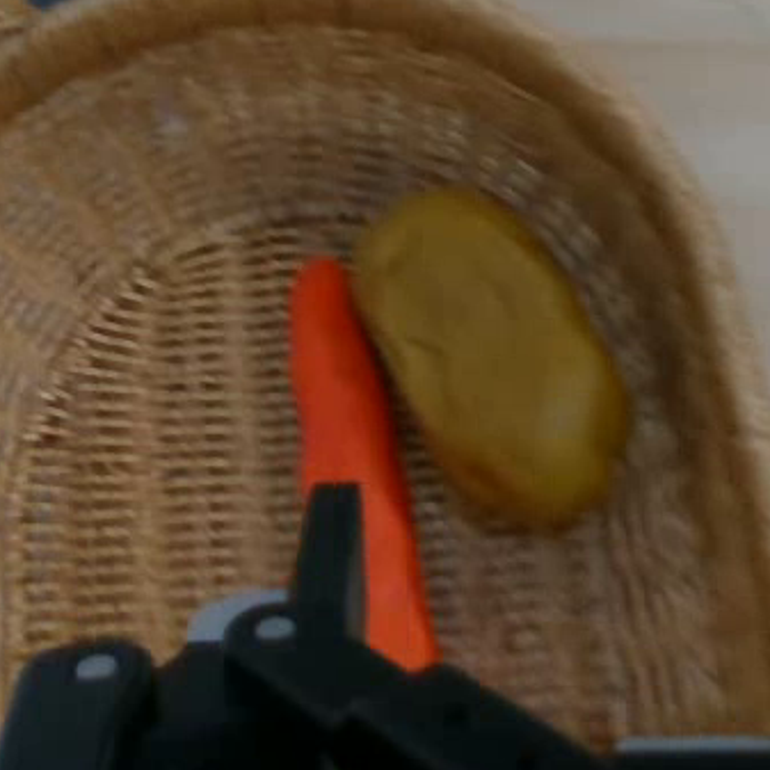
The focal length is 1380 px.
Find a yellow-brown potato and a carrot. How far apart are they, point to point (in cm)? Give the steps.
Yellow-brown potato: pixel (501, 364), depth ≈ 33.2 cm
Carrot: pixel (348, 444), depth ≈ 35.3 cm
Gap across the image ≈ 4.4 cm
Depth gap = 35.3 - 33.2 = 2.1 cm
Total distance = sqrt(gap across the image^2 + depth gap^2) = sqrt(4.4^2 + 2.1^2) = 4.9 cm
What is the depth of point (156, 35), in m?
0.387
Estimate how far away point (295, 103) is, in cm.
40.7
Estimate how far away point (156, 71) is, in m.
0.398
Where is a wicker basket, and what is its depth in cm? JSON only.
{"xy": [7, 442], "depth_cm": 41.3}
